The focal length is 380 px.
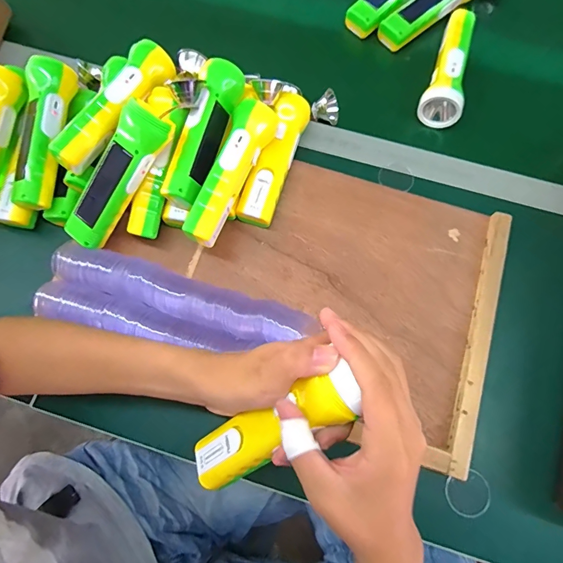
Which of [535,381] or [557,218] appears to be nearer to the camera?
[535,381]

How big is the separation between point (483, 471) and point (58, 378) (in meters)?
0.435

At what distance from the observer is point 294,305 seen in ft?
1.455

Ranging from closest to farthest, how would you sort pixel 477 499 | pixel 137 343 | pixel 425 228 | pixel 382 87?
pixel 137 343 < pixel 477 499 < pixel 425 228 < pixel 382 87

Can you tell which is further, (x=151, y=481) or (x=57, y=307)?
(x=151, y=481)

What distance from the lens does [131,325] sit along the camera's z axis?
0.398 meters

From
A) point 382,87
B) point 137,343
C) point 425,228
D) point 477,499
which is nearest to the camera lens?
point 137,343

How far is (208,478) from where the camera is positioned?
31.3 cm

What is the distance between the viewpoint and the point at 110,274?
41.3 cm

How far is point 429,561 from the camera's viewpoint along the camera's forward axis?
0.372m

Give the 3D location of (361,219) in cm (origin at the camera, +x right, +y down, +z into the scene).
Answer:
(9.6, -7.5, 46.6)

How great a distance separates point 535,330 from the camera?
0.436 m

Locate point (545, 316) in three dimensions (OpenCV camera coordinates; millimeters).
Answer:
(304, 40, 443)

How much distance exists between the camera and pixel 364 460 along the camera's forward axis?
0.235 metres

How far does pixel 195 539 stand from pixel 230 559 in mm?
55

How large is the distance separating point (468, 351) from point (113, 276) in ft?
1.281

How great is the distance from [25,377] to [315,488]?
28.4cm

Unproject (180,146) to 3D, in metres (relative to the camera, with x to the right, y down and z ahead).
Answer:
(-0.108, -0.144, 0.412)

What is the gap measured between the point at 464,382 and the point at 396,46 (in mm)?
459

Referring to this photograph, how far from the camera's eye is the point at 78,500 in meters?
0.432

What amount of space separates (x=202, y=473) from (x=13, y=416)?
1.085m

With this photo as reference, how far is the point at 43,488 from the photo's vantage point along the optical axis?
0.445 meters

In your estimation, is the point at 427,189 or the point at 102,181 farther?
the point at 427,189
